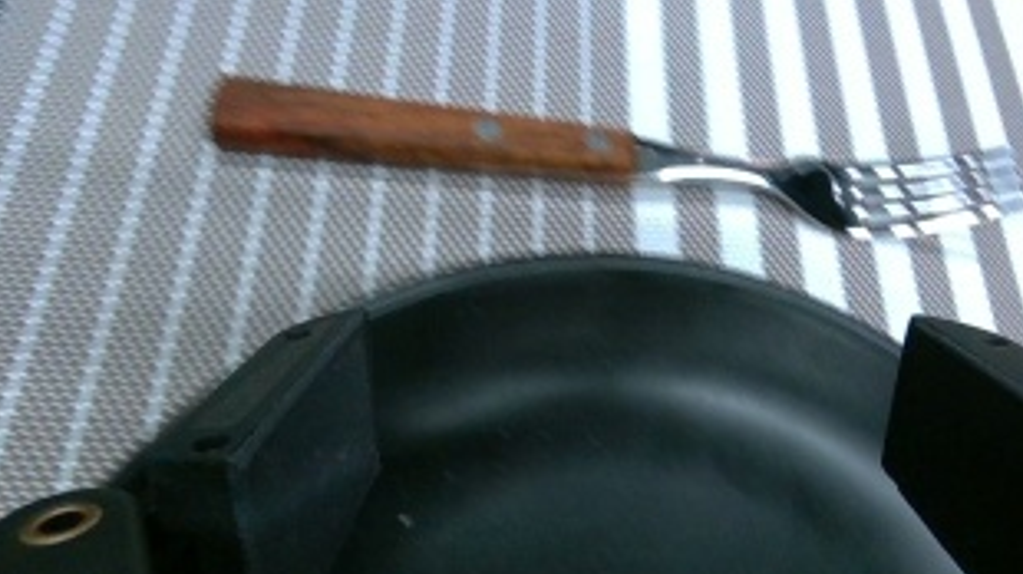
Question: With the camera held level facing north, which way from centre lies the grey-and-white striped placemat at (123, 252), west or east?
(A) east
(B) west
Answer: (B) west

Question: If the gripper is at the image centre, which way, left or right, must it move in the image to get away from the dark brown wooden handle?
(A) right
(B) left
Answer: (A) right

